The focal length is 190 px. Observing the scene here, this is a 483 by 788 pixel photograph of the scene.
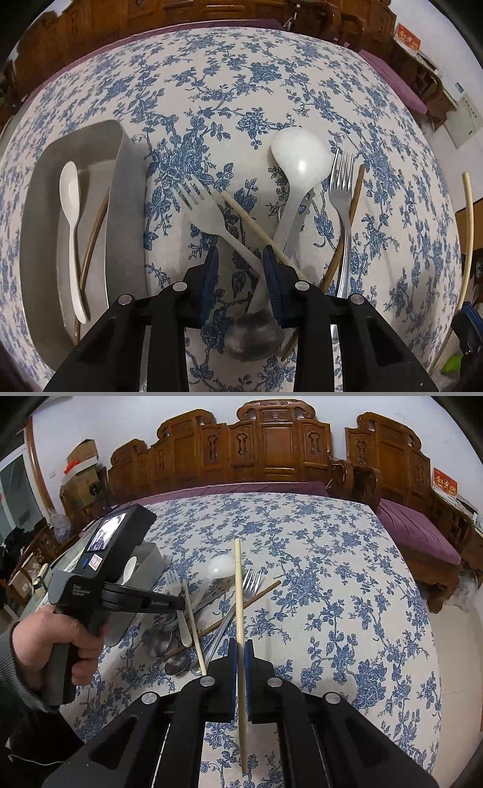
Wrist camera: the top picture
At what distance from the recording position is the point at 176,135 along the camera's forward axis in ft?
0.561

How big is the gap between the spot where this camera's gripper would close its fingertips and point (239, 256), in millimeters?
7

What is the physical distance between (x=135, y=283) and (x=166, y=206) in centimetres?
6.7

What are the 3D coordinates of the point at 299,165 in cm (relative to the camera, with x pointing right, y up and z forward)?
(4.5, 3.0, 13.8)

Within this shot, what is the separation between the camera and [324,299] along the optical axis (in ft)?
0.224

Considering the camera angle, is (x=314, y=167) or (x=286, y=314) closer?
(x=286, y=314)

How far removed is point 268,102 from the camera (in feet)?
0.642

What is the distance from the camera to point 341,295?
0.424ft

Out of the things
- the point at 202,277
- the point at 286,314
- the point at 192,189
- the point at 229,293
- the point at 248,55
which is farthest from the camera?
the point at 248,55

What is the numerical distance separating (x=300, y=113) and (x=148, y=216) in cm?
19.7

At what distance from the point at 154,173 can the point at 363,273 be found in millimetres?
214

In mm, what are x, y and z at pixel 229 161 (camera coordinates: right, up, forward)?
(-11, 40, 163)

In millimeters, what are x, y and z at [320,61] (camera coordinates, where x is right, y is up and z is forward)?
(159, 290, 264)

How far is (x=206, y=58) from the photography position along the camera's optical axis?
23.0 centimetres

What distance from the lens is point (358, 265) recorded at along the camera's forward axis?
139mm

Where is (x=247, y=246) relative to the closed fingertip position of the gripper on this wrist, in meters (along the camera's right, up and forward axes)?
(0.005, 0.003, 0.009)

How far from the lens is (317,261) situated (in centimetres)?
13.9

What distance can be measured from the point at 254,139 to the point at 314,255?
120 millimetres

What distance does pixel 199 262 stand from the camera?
0.436 ft

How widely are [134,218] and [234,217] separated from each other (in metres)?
0.078

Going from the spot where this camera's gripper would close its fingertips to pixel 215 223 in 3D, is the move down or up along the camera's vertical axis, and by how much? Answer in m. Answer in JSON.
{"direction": "up", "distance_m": 0.020}

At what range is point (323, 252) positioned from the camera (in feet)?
0.465

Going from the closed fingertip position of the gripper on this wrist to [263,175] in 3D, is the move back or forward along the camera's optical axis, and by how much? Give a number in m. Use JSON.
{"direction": "forward", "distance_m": 0.030}

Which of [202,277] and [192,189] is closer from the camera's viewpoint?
[202,277]

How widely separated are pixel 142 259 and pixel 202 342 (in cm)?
8.0

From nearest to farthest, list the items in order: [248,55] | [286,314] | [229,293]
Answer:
[286,314] < [229,293] < [248,55]

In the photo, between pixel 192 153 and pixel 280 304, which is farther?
pixel 192 153
